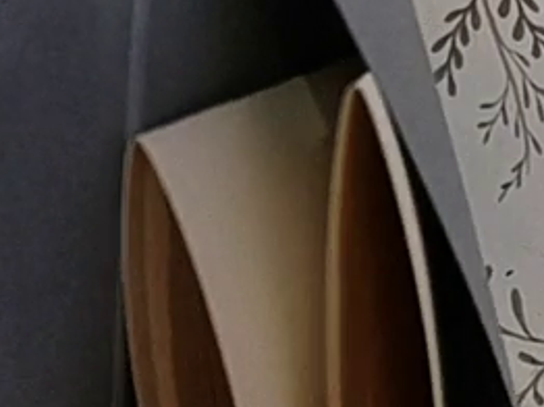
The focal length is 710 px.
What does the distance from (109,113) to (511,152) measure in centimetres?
15.1

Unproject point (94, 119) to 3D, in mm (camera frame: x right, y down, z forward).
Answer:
(-12, -5, 46)

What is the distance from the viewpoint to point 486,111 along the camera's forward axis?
0.586 ft

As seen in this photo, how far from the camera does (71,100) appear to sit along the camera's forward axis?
0.045 m

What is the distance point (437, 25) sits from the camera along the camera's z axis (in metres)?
0.180

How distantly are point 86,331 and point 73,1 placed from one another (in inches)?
0.91

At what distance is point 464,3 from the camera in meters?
0.179

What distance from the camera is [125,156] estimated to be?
4.8 centimetres

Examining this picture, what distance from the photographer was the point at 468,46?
179mm

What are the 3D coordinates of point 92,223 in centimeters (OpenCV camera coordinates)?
(-1.2, 0.1, 4.8)

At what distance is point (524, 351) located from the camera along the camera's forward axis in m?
0.179

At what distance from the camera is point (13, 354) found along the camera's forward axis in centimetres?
4.8

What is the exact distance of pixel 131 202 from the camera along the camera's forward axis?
49 mm

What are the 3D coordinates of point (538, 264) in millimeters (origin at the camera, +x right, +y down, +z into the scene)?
(70, 17, 178)

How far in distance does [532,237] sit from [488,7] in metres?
0.063
